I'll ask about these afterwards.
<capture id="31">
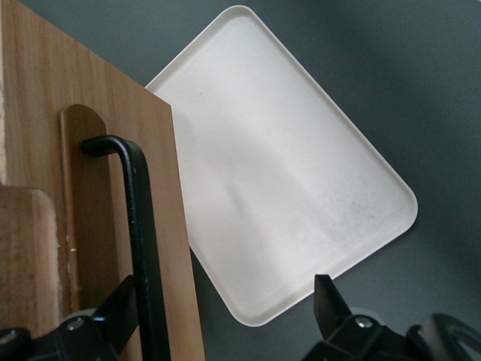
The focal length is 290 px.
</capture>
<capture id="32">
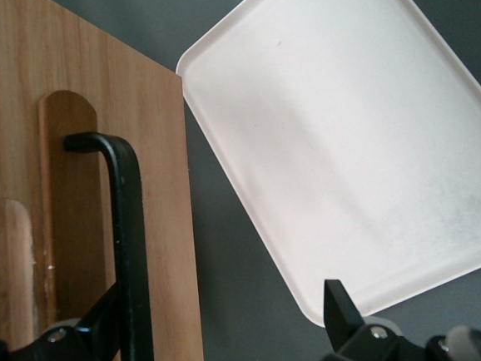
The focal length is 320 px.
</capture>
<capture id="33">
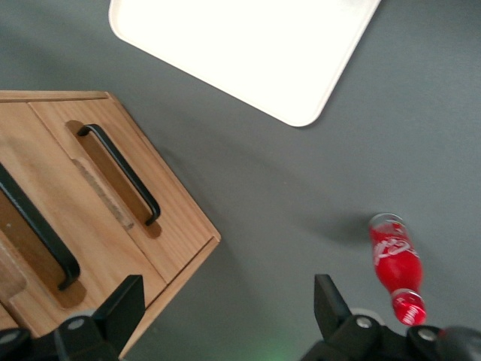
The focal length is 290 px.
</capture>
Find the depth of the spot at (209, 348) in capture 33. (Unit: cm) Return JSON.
{"estimate_cm": 66.0}

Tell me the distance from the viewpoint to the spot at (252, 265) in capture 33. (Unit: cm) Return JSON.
{"estimate_cm": 55.2}

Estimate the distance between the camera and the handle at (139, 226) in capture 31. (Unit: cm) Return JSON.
{"estimate_cm": 13.2}

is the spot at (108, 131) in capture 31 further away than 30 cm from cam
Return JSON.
{"estimate": false}

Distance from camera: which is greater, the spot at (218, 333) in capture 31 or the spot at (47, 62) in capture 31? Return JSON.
{"estimate": "spot at (218, 333) in capture 31"}

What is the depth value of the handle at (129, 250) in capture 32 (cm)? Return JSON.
{"estimate_cm": 12.6}

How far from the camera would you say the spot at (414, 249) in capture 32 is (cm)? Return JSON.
{"estimate_cm": 32.7}

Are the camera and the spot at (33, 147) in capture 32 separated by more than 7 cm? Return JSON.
{"estimate": true}

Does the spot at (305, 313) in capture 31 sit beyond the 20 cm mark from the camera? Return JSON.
{"estimate": true}

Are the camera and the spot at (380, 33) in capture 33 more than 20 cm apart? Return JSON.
{"estimate": true}

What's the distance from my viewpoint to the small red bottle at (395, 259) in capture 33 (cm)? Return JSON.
{"estimate_cm": 33.9}

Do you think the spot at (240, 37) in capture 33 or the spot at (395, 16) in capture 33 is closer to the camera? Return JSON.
{"estimate": "spot at (395, 16) in capture 33"}

